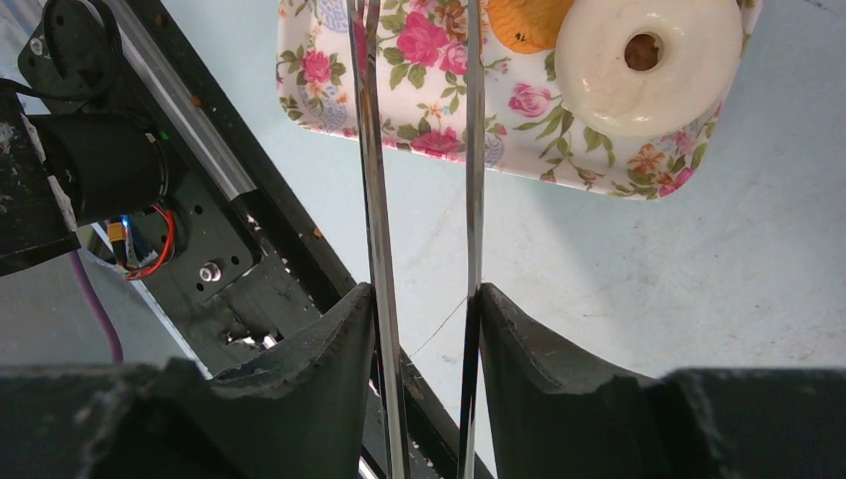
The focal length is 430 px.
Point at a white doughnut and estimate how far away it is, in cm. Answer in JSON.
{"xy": [643, 60], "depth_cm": 17.5}
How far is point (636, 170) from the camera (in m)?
0.21
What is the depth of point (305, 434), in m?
0.07
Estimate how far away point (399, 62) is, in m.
0.22
